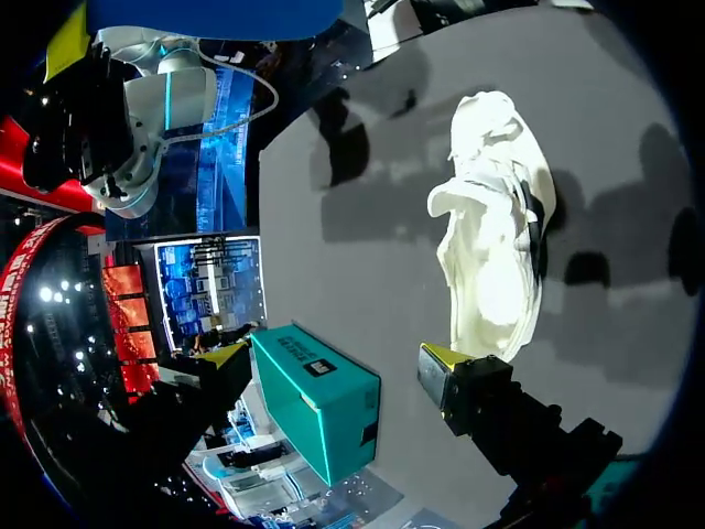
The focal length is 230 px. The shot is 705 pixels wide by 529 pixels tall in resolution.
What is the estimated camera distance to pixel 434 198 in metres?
0.120

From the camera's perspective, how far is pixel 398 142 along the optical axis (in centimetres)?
32.3

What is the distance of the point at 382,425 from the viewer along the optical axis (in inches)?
16.24

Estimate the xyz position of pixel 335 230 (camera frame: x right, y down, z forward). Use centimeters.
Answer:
(-1.6, -6.5, 47.6)

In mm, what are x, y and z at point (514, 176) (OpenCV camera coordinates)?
(131, -66, 134)

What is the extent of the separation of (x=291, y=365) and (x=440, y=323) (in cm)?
31.9

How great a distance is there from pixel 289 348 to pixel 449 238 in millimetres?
479

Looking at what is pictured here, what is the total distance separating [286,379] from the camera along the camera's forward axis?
68.1cm

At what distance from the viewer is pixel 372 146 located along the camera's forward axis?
0.366 metres

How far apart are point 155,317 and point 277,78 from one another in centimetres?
592.8

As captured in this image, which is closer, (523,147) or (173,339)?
(523,147)

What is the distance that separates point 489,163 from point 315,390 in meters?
0.414

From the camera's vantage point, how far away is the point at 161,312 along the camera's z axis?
4552 millimetres

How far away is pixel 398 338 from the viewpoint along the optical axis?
14.47 inches

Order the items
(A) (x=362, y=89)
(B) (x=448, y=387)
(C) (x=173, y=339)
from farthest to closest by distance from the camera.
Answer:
1. (C) (x=173, y=339)
2. (A) (x=362, y=89)
3. (B) (x=448, y=387)

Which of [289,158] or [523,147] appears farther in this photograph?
[289,158]

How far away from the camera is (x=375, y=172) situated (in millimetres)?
371

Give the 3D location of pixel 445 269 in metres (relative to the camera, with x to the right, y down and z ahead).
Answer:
(0.082, 0.005, 0.174)

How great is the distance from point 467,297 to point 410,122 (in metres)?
0.267

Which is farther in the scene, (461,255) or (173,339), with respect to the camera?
(173,339)

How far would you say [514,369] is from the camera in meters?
0.209

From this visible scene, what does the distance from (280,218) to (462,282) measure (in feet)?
1.987

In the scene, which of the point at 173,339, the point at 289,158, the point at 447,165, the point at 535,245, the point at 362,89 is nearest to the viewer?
the point at 535,245
